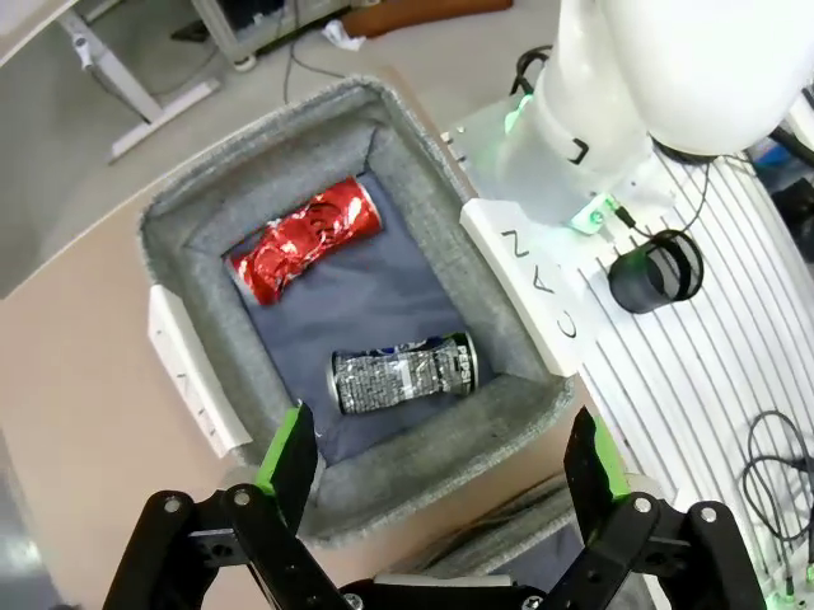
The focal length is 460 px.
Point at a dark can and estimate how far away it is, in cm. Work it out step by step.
Pixel: (405, 371)
Opposite edges: (328, 387), (477, 362)
Apparent size = √((477 − 328)² + (387 − 362)²) = 151 px
True size ≈ 11.6 cm
Distance = focal length × true size ÷ apparent size = 460 × 11.6 ÷ 151 = 35.3 cm
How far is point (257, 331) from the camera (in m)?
0.388
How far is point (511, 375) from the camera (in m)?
0.364
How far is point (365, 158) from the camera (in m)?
0.394
